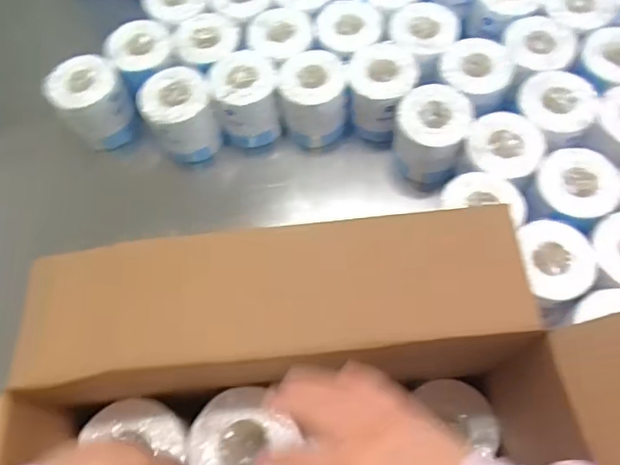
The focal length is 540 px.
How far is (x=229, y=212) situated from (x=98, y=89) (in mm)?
288

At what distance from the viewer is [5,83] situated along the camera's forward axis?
1.032 meters

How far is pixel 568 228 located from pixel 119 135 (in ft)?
2.151

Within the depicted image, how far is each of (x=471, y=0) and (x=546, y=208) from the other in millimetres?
363

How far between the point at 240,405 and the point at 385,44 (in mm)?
555

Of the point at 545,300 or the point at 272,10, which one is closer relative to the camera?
the point at 545,300

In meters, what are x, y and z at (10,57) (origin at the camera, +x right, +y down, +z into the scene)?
(-0.577, -0.338, 1.040)

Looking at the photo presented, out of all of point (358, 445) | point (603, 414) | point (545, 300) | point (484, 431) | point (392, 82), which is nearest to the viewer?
point (358, 445)

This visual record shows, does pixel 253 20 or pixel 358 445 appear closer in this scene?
pixel 358 445

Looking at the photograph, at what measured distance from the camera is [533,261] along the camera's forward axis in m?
0.640

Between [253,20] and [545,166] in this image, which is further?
[253,20]

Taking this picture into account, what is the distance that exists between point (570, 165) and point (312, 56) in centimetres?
38.3

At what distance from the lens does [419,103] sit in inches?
28.97

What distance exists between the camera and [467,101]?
2.401ft

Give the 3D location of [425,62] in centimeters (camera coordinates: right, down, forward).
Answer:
(16.4, -24.2, 76.6)

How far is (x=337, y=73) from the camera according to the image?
771mm

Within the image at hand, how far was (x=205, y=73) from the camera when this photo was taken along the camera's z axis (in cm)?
78.0

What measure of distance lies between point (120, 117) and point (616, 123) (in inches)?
27.90

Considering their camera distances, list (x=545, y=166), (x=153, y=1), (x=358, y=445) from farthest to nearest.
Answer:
(x=153, y=1), (x=545, y=166), (x=358, y=445)

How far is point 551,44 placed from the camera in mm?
766

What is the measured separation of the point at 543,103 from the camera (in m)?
0.717

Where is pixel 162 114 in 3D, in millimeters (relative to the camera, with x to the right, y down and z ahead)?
(-207, -166, 756)

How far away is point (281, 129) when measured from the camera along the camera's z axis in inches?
33.48
